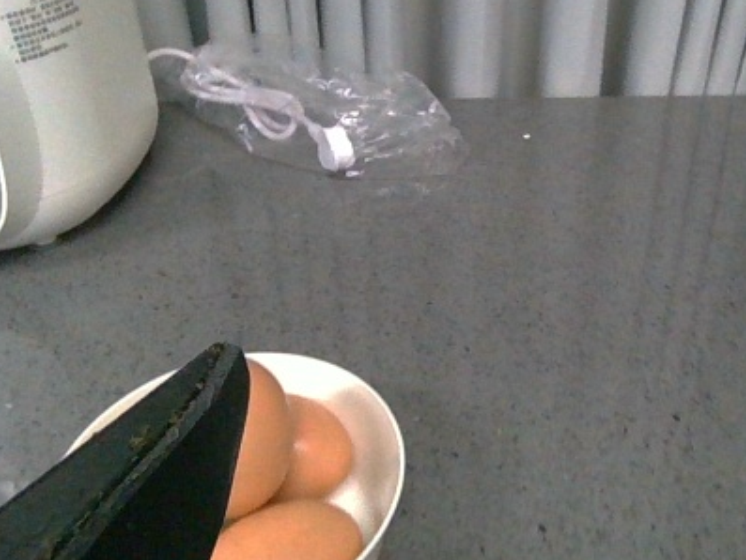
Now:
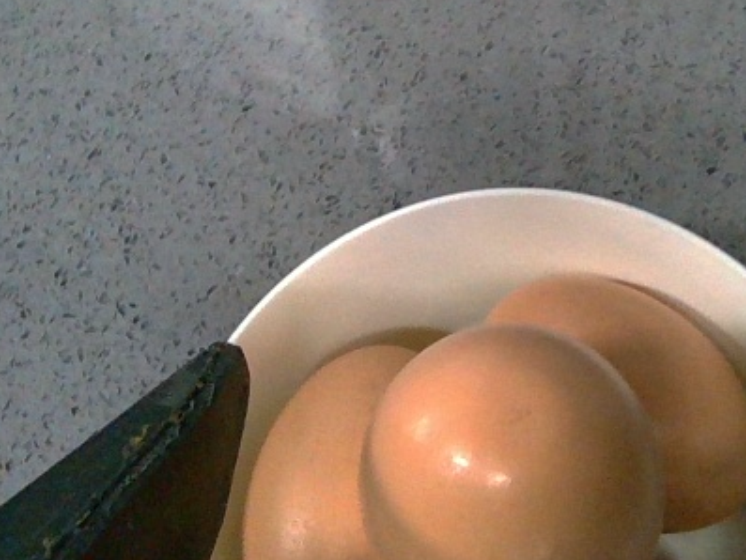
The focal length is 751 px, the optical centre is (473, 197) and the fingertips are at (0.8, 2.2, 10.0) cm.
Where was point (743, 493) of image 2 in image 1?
[345, 464]
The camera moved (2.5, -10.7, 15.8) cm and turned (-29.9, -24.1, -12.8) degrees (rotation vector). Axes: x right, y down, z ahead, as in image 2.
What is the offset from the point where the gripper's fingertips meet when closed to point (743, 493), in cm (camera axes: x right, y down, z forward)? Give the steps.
Same point in image 1: (345, 464)
Lens distortion: small
Corrected for the turn = (345, 464) rotated by (29.9, 24.1, 12.8) degrees = (659, 60)
Parallax in y = 60 - 493 = -433 px
Pixels from centre = 60 - 197 = -137 px
Depth = (focal length * move down - pixels from centre * move ahead) / parallax = (751 * (-10.7) - (-137) * 15.8) / (-433) = (-8035.7 - (-2164.6)) / (-433) = -5871.1 / (-433) = 13.6 cm
Right of the camera = (x - centre x) * depth / focal length = (743 - 473) * 13.6 / 751 = 4.9 cm
Down from the camera = (y - centre y) * depth / focal length = (493 - 197) * 13.6 / 751 = 5.4 cm
From the fingertips = (right, down, depth) - fingertips = (4.9, 5.4, 13.6) - (0.8, 2.2, 10.0) = (4.1, 3.2, 3.6) cm
Between the fingers? no
